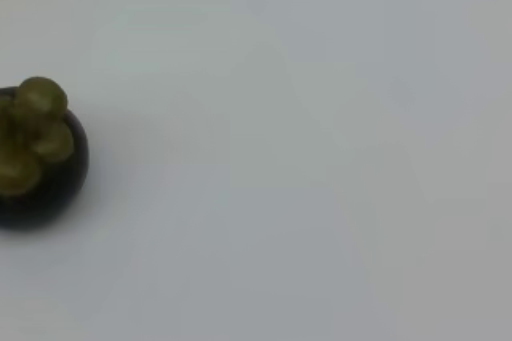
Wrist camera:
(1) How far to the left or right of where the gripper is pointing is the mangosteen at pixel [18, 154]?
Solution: left by 4.8cm
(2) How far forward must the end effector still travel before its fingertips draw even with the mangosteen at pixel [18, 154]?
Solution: 25.0cm
